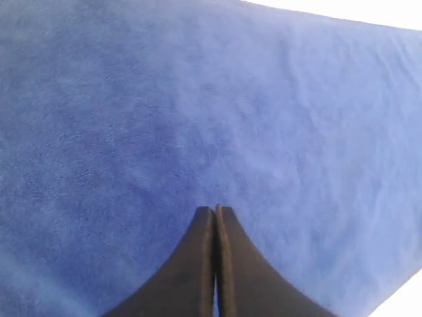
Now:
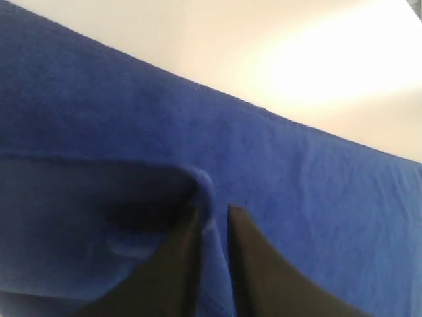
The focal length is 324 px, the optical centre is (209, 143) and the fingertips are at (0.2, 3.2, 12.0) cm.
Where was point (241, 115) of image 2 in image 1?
[205, 8]
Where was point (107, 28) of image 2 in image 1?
out of view
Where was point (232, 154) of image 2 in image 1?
[207, 52]
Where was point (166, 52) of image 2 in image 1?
out of view
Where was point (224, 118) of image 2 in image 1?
[187, 15]
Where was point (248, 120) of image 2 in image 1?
[215, 11]
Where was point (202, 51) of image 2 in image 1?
out of view
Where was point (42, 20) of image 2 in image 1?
out of view
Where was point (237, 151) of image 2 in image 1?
[211, 48]
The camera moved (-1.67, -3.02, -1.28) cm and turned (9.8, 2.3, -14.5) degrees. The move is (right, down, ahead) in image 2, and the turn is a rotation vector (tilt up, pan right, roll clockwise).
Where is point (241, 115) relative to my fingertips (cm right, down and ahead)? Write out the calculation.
In image 1: (205, 8)
Lens distortion: small
With the camera's turn undone = (205, 8) rotated by (-9.8, -2.3, 14.5) degrees = (218, 70)
Parallax in y = 70 - 115 = -45 px
Pixels from centre = 70 - 143 = -73 px
Depth = (focal length * move down - pixels from centre * move ahead) / parallax = (324 * (-3.02) - (-73) * (-1.28)) / (-45) = (-978.48 - 93.44) / (-45) = -1071.92 / (-45) = 23.8 cm
Right of the camera = (x - centre x) * depth / focal length = (241 - 209) * 23.8 / 324 = 2.4 cm
Down from the camera = (y - centre y) * depth / focal length = (115 - 143) * 23.8 / 324 = -2.1 cm
From the fingertips = (right, down, depth) - fingertips = (2.4, -2.1, 23.8) - (0.2, 3.2, 12.0) = (2.2, -5.3, 11.8) cm
Is that point where the fingertips would close? no
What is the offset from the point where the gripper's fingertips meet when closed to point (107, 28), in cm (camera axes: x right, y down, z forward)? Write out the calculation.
In image 1: out of view, so can't triangulate
Estimated depth: about 18.4 cm
Right of the camera = (x - centre x) * depth / focal length = (107 - 209) * 18.4 / 324 = -5.8 cm
Down from the camera = (y - centre y) * depth / focal length = (28 - 143) * 18.4 / 324 = -6.5 cm
From the fingertips = (right, down, depth) - fingertips = (-5.8, -6.5, 18.4) - (0.2, 3.2, 12.0) = (-6.0, -9.7, 6.4) cm
Is that point where the fingertips would close? no
